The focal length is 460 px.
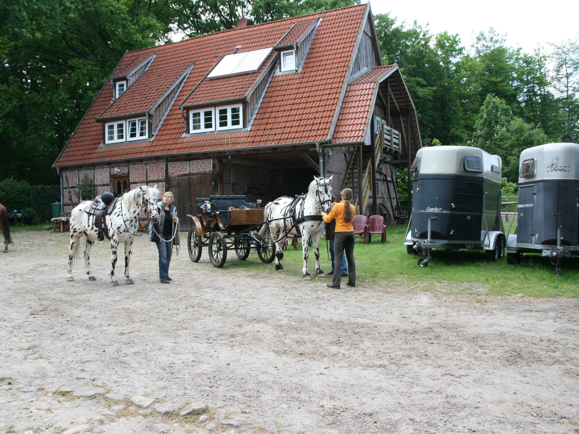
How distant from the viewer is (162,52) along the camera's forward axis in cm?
2719

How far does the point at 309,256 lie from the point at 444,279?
4409mm

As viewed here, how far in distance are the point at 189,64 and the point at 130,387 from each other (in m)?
23.4

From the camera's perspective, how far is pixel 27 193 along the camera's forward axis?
28714 mm

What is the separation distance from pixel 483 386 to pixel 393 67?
1955 cm

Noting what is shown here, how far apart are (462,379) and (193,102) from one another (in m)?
19.0

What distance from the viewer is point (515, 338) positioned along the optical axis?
5.60m

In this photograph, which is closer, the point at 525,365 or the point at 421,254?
the point at 525,365

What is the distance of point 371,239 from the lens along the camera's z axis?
56.0 feet

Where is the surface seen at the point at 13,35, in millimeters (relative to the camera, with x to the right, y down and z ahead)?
(-14735, -9697, 24375)

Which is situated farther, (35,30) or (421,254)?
(35,30)

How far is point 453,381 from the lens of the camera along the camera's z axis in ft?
13.9

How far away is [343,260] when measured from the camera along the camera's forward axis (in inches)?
402

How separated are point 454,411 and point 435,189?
8.24m

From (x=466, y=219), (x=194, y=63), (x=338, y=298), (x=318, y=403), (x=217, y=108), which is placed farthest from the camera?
(x=194, y=63)

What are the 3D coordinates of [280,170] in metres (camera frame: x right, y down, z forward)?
(-0.49, -2.61, 25.87)

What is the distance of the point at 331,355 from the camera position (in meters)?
4.94

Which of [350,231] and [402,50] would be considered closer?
[350,231]

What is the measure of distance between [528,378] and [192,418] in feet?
9.93

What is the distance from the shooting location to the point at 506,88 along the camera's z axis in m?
45.6

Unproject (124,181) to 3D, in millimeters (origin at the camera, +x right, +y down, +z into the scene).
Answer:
(-8356, -1792, 23272)

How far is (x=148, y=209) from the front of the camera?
8.87 metres

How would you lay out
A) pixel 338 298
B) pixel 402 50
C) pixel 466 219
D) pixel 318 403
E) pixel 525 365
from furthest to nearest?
1. pixel 402 50
2. pixel 466 219
3. pixel 338 298
4. pixel 525 365
5. pixel 318 403
